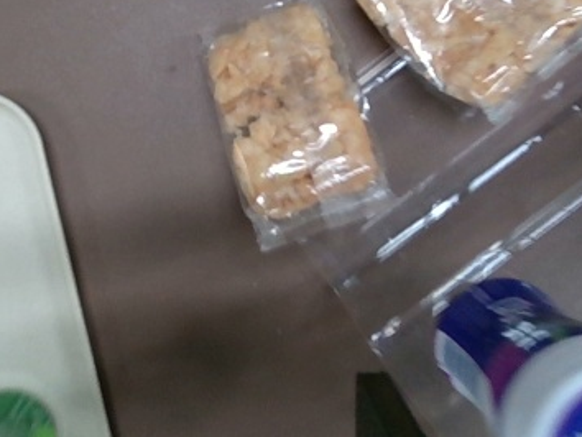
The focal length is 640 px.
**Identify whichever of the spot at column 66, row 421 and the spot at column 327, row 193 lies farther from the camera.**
The spot at column 66, row 421

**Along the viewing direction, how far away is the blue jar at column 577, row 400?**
18.3 cm

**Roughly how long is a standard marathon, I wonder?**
A standard marathon is about 42.2 kilometres long.

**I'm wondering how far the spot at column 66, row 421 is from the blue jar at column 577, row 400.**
26.7 cm

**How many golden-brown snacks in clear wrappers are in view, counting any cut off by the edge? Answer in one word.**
Two

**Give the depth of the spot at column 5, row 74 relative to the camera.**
31.5 cm

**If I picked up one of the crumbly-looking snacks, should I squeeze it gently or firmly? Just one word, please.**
Gently

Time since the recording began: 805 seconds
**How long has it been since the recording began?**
It has been 805 seconds since the recording began.

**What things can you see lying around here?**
I can see wrapped golden-brown snacks, clear plastic packaging, a blue container with a white top, and part of a pale tray-like object with something green on it.

